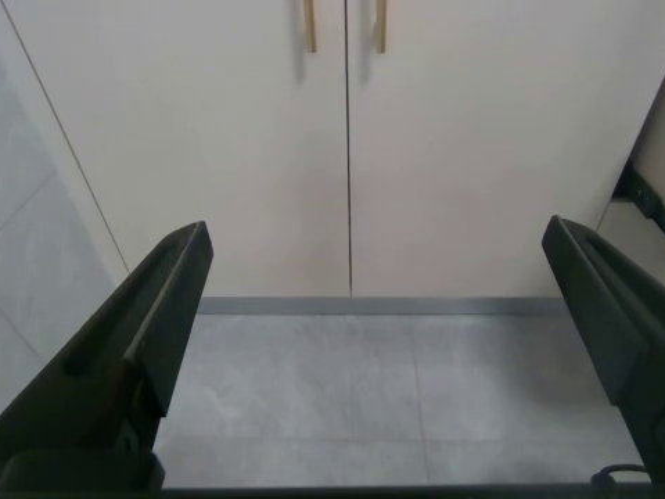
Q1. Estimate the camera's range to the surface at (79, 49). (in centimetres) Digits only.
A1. 57.6

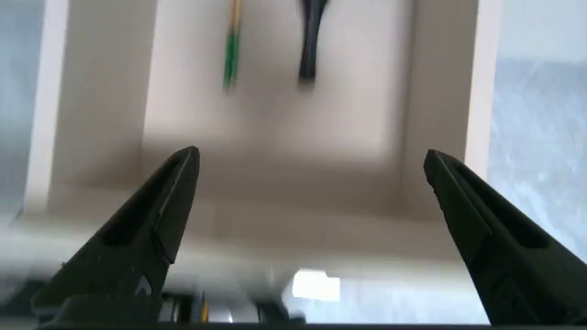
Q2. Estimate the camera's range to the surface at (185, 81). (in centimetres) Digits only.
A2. 37.8

